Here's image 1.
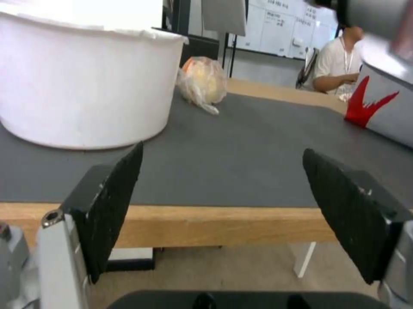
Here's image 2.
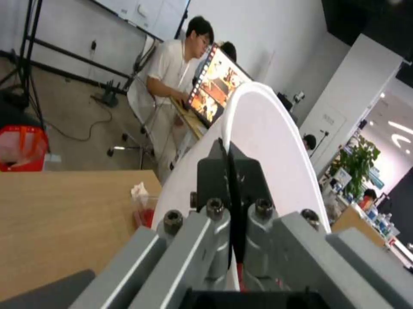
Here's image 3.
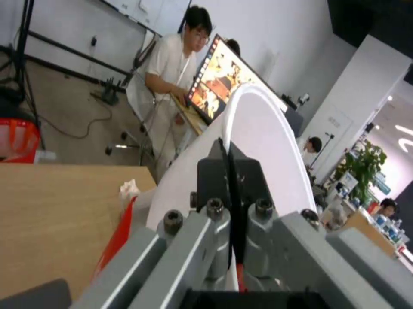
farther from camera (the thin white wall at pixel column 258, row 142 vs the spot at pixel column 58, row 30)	the spot at pixel column 58, row 30
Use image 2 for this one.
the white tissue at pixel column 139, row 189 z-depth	77.3 cm
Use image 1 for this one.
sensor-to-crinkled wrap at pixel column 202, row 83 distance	41.1 cm
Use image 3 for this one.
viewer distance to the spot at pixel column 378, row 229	245.3 cm
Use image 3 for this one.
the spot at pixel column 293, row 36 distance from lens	447.7 cm
